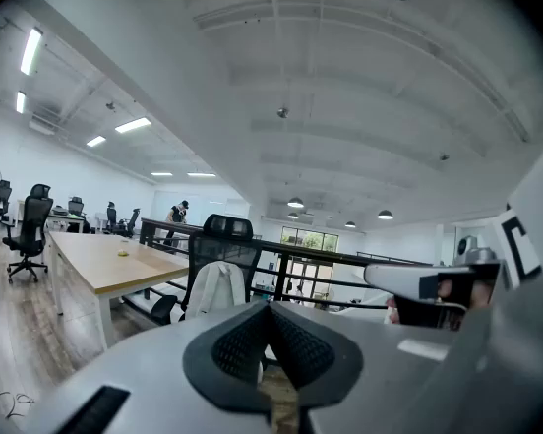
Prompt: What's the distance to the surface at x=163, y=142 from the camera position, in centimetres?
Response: It's 388.4 cm away.

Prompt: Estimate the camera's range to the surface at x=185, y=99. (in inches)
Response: Approximately 56.4 in.

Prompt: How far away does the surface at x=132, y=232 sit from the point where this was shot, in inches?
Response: The surface at x=132, y=232 sits about 147.3 in away.

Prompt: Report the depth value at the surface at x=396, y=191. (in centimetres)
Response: Roughly 479.3 cm.

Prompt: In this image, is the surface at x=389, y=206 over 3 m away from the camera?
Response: yes

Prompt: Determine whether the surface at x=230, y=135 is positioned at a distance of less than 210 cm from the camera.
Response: no

